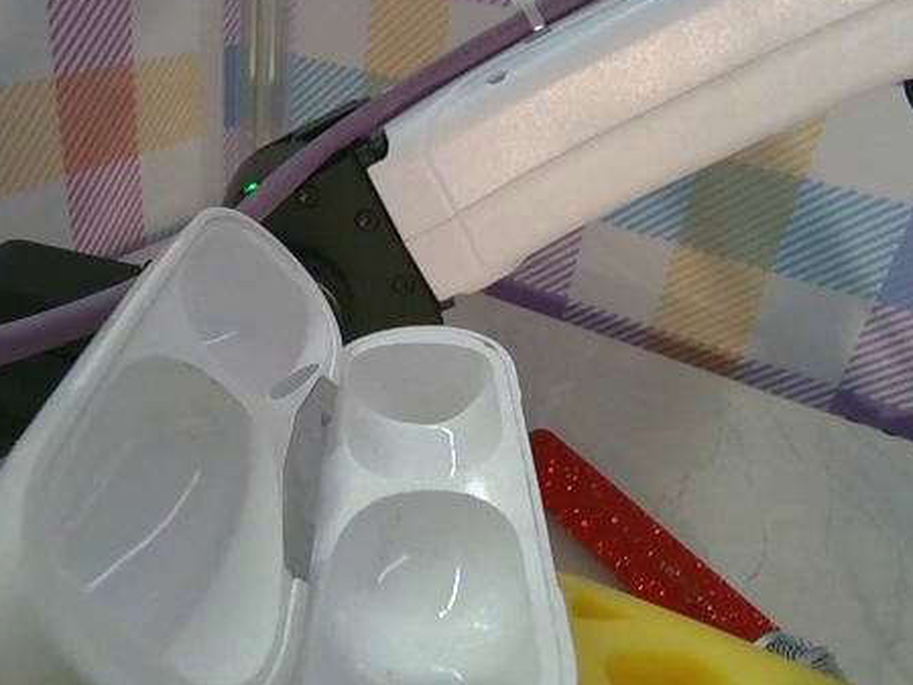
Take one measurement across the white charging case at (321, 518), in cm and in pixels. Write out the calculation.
Actual size: about 3.9 cm
Endpoints: (18, 445), (554, 574)
Size in pixels = sqrt((554 - 18)^2 + (574 - 445)^2) = 551 px
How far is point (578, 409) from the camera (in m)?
0.617
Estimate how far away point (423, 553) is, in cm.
6.6
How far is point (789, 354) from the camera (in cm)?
73.6
